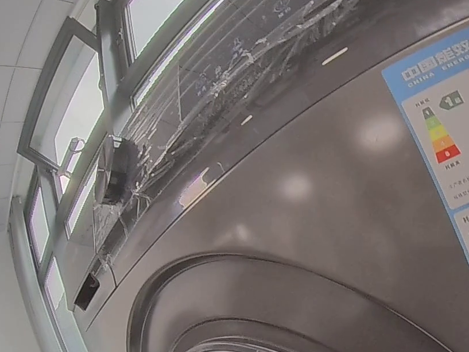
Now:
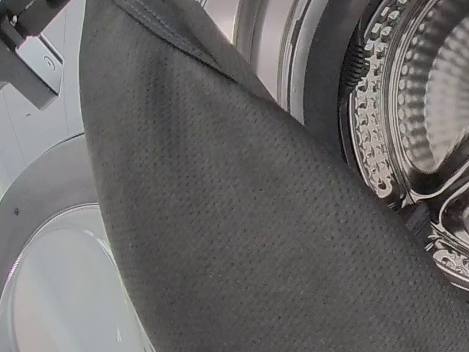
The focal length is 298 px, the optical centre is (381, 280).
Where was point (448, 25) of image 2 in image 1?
hidden
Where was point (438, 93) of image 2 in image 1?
hidden
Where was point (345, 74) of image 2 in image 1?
out of view
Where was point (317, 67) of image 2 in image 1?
out of view
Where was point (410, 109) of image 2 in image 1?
hidden
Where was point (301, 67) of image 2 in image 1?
out of view
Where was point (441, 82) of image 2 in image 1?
hidden
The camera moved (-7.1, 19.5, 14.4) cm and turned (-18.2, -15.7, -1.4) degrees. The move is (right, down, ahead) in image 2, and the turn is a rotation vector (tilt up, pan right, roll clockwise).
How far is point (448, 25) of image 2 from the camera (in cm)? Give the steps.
In image 1: hidden, so can't triangulate
Estimated depth: about 35.8 cm
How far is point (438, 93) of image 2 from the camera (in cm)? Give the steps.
In image 1: hidden, so can't triangulate
Estimated depth: about 42.4 cm
